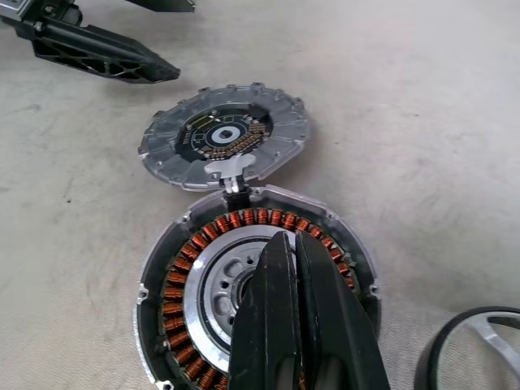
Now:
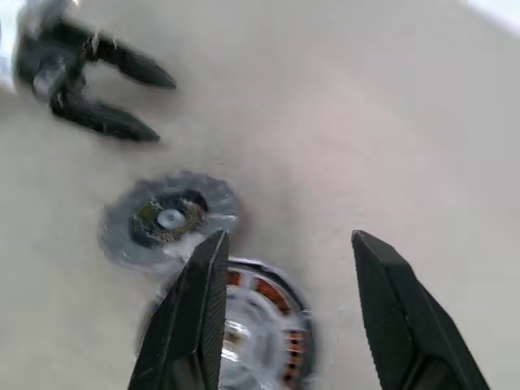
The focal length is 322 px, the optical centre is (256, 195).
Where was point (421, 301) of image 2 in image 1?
on the gripper
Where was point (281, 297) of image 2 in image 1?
moved
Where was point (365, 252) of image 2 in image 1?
on the gripper
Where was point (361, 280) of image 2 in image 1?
on the gripper
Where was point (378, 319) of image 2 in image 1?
on the gripper
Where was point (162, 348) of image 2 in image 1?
on the gripper
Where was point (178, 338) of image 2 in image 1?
on the gripper
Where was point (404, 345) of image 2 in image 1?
on the gripper
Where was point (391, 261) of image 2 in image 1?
on the gripper
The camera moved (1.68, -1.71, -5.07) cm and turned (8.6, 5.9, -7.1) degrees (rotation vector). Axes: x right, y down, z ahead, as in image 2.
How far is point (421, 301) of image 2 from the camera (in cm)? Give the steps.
In image 1: it moves with the camera, so can't triangulate
Estimated depth ≈ 6.9 cm
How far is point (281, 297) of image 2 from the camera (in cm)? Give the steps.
In image 1: it moved, so can't triangulate
Estimated depth ≈ 17.7 cm
